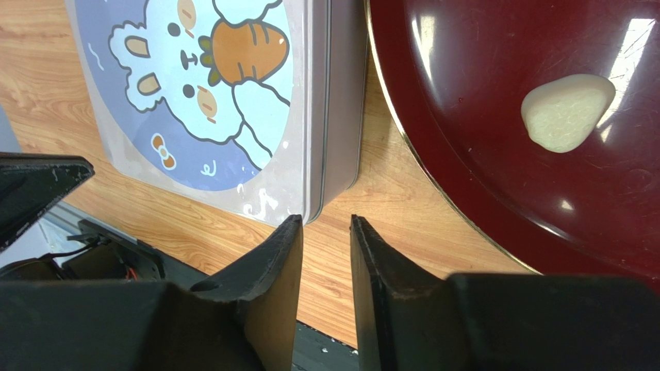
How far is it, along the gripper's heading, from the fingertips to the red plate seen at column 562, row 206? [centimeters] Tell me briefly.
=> 1.5 cm ahead.
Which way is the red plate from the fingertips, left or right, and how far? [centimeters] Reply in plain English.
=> 12.0 cm to the right to line up with the red plate.
